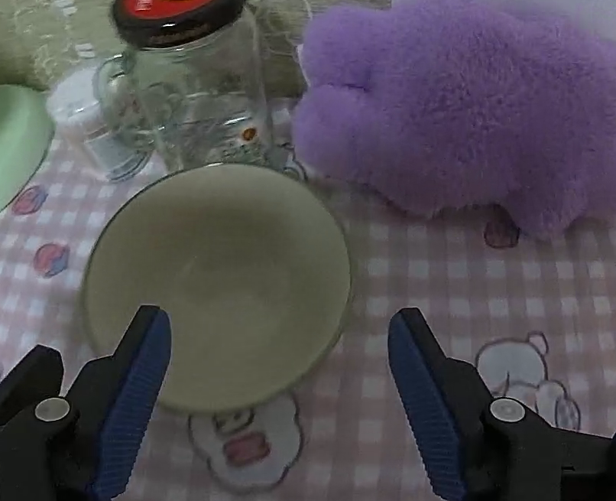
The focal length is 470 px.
Which of the surface at x=595, y=79 and the surface at x=105, y=122 is at the greater distance from the camera? Use a full sentence.
In this photo, of the surface at x=595, y=79 and the surface at x=105, y=122, the more distant one is the surface at x=105, y=122.
What's the range from the camera to the fluffy purple plush toy at x=466, y=111? Use a full sentence.
The fluffy purple plush toy at x=466, y=111 is at a depth of 9.2 inches.
Find the distance between the pale greenish bowl at x=218, y=279 and the camera. Use a full sentence.
Along the camera's viewing axis, the pale greenish bowl at x=218, y=279 is 9.7 inches out.
What depth would a depth sensor at the camera report for the surface at x=507, y=63? Use a full sentence.
The camera sees the surface at x=507, y=63 at a depth of 8.7 inches.
